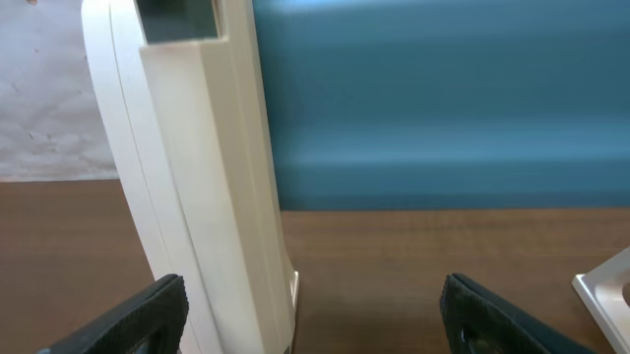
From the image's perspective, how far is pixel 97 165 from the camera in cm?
50.0

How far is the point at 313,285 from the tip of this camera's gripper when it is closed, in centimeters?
23.7

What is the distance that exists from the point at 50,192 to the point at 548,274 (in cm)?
66.6

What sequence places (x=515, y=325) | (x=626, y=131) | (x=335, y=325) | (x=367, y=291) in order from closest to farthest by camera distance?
(x=515, y=325) → (x=626, y=131) → (x=335, y=325) → (x=367, y=291)

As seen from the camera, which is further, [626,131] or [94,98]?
[94,98]

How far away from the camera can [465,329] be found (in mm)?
80

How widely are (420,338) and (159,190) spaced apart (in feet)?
0.828

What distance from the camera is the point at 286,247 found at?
366 millimetres

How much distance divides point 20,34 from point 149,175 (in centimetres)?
43.9

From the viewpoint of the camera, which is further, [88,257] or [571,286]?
[88,257]

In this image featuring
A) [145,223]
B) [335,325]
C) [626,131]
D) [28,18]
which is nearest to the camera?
[626,131]

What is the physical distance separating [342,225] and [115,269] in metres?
0.265

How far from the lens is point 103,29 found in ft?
0.321

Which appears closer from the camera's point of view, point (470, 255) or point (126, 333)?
point (126, 333)

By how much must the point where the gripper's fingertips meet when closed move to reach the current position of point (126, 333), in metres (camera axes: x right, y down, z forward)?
(-0.041, 0.003, -0.029)

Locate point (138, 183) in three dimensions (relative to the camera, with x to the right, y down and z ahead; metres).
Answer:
(-0.062, 0.001, 0.114)

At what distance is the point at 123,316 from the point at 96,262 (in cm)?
37.8

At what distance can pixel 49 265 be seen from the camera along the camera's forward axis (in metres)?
0.381

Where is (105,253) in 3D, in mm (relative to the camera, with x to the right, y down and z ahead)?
(-250, 89, 387)

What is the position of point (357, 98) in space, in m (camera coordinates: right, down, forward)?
(0.014, -0.026, 0.103)

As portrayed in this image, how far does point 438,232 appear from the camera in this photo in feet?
1.180

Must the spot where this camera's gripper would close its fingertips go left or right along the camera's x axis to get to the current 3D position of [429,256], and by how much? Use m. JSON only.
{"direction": "right", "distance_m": 0.122}

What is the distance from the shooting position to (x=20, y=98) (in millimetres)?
440

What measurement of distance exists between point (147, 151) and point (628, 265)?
325 mm

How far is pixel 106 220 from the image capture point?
433 mm

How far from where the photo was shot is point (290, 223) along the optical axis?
39.4cm

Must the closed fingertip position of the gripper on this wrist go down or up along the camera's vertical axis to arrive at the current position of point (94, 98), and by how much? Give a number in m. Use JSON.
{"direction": "up", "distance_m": 0.139}
